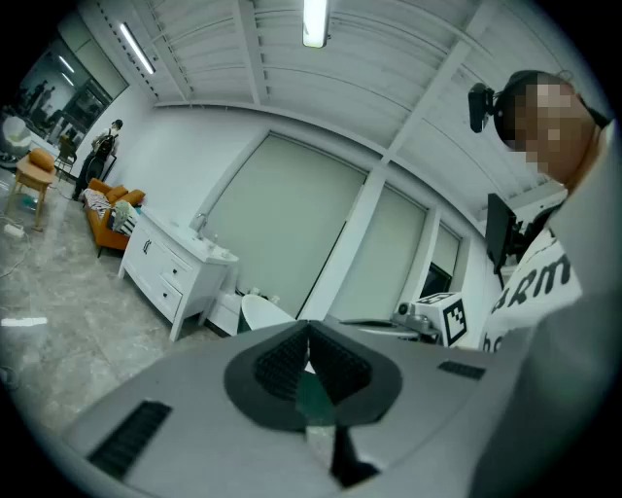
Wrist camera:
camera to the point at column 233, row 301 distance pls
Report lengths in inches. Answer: Roughly 52.3 inches.
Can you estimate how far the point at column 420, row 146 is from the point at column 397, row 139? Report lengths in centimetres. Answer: ~30.8 centimetres
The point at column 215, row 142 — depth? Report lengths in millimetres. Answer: The camera is 1597 millimetres from the point at column 215, row 142.
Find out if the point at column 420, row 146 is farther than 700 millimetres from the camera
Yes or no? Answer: Yes
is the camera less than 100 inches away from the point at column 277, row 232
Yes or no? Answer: Yes
